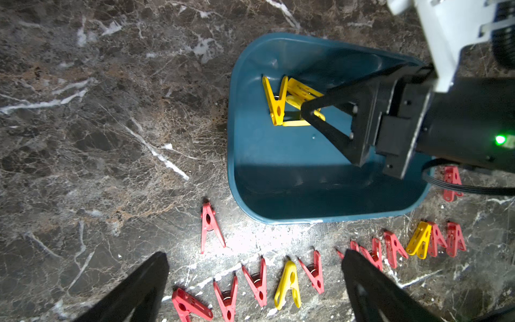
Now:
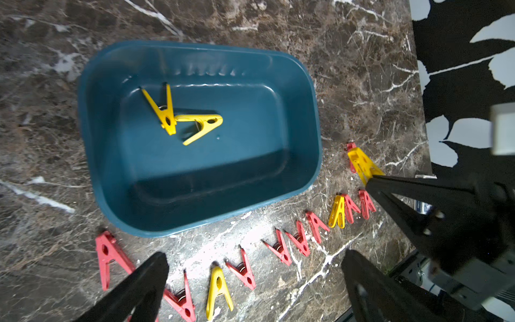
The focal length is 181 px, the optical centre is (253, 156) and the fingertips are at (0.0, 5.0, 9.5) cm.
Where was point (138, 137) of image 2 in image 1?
[248, 122]
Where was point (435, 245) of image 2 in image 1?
out of view
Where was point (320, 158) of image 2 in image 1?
[426, 189]
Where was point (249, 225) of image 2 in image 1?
[325, 229]
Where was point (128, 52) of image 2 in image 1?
[272, 43]
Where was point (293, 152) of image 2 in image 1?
[383, 166]
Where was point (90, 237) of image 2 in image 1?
[196, 204]
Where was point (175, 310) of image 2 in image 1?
[251, 289]
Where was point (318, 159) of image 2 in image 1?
[423, 189]
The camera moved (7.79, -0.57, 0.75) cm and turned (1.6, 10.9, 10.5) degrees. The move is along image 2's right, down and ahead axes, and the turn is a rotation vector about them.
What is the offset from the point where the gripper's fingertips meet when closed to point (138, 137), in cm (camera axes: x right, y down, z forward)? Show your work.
Same point in image 1: (248, 122)
Lens distortion: small
With the camera's turn undone = (248, 122) rotated by (-1.6, -10.9, -10.5) degrees = (207, 131)
Shift in x = 207 - 138 = 69 px
Pixels from centre = 207 - 253 = -46 px
Depth = (focal length · move right - pixels from centre · move ahead) / shift = (181 · 7.79 - (-46) · 0.75) / 69 = (1409.99 - (-34.5)) / 69 = 1444.49 / 69 = 20.9 cm
Right of the camera ≈ -13.2 cm
Down from the camera ≈ -2.0 cm
Offset = (right, down, depth) - fingertips = (-13.2, -2.0, 20.9) - (0.0, 5.0, 9.5) = (-13.2, -7.0, 11.4) cm
Would the fingertips close on that exact spot? no
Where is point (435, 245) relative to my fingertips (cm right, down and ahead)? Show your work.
Same point in image 1: out of view, so can't triangulate
Depth ≈ 16.5 cm
Right of the camera ≈ 16.7 cm
Down from the camera ≈ 7.6 cm
Offset = (right, down, depth) - fingertips = (16.7, 7.6, 16.5) - (0.0, 5.0, 9.5) = (16.7, 2.6, 7.0) cm
Would the fingertips close on that exact spot? no
